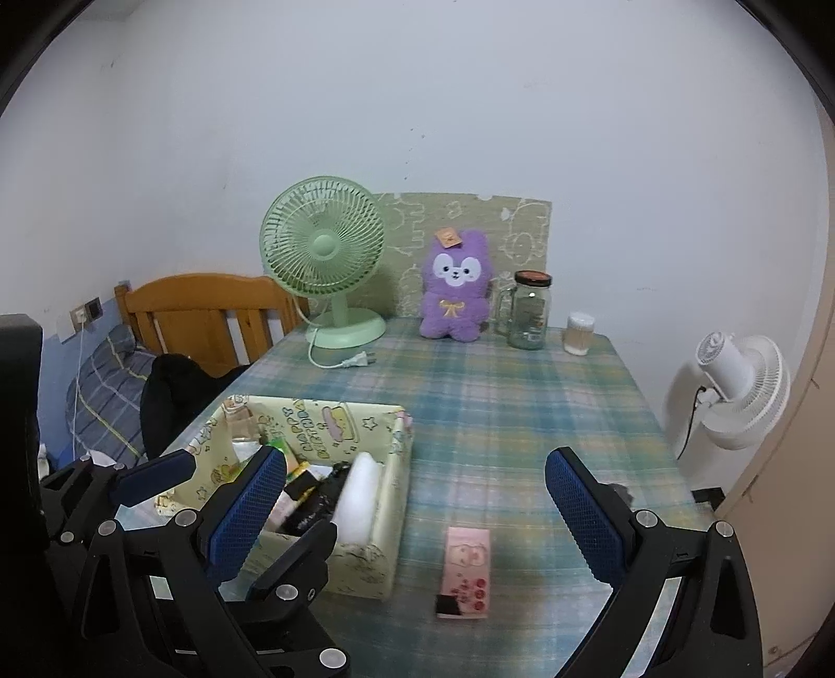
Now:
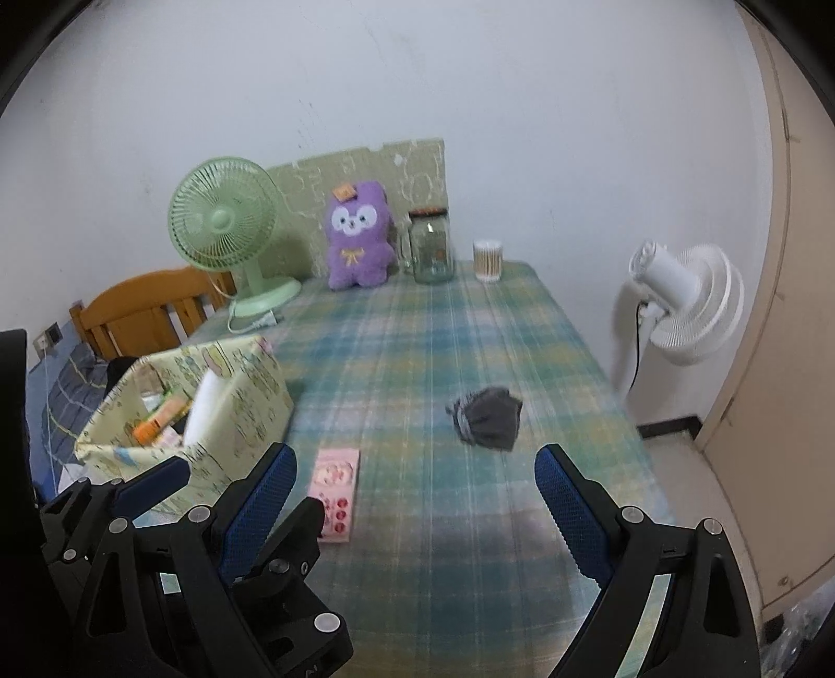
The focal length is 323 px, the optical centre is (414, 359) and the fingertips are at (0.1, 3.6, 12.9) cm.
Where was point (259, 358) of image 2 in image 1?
[403, 435]
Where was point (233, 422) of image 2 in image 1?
[392, 514]
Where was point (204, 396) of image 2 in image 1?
[362, 484]
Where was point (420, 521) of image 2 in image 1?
[546, 597]
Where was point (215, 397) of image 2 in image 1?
[375, 487]
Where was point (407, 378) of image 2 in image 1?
[521, 458]
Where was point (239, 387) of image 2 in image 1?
[396, 474]
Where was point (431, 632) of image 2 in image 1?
out of view
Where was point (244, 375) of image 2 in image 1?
[397, 457]
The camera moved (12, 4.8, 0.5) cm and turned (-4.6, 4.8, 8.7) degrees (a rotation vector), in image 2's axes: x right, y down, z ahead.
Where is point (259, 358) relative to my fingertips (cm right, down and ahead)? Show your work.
In image 1: (403, 435)
Lens distortion: too large to triangulate
Estimated depth: about 27.4 cm
Right of the camera: about -14.4 cm
Down from the camera: about -0.1 cm
From the fingertips = (right, down, depth) - fingertips = (-14.4, -0.1, 27.4) - (0.1, 3.6, 12.9) = (-14.5, -3.7, 14.5) cm
Is that point where the fingertips would close? no
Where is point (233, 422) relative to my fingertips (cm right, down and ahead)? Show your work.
In image 1: (392, 514)
Lens distortion: too large to triangulate
Estimated depth: about 21.4 cm
Right of the camera: about -13.8 cm
Down from the camera: about 4.8 cm
From the fingertips = (right, down, depth) - fingertips = (-13.8, 4.8, 21.4) - (0.1, 3.6, 12.9) = (-13.9, 1.2, 8.5) cm
Is that point where the fingertips would close? no
